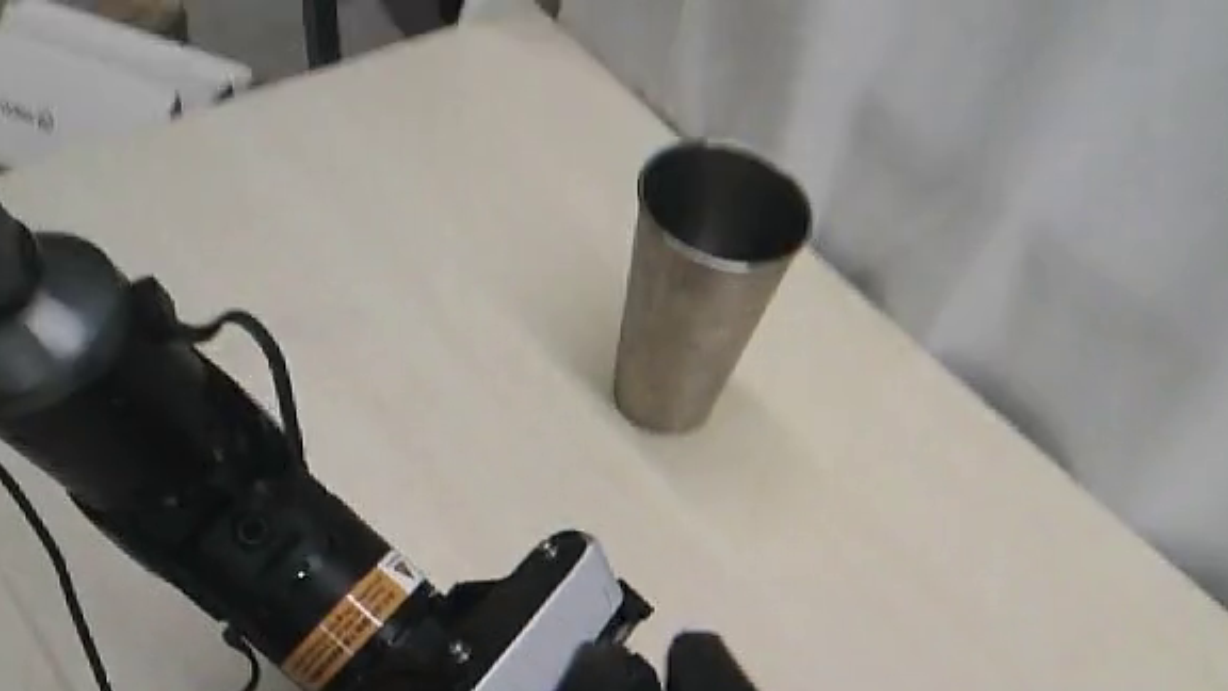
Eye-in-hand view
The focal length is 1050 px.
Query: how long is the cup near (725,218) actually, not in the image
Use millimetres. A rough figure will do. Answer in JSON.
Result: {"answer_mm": 163}
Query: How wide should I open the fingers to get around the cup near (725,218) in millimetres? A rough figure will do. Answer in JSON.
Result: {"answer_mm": 74}
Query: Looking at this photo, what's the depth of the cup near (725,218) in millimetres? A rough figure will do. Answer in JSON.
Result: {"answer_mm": 581}
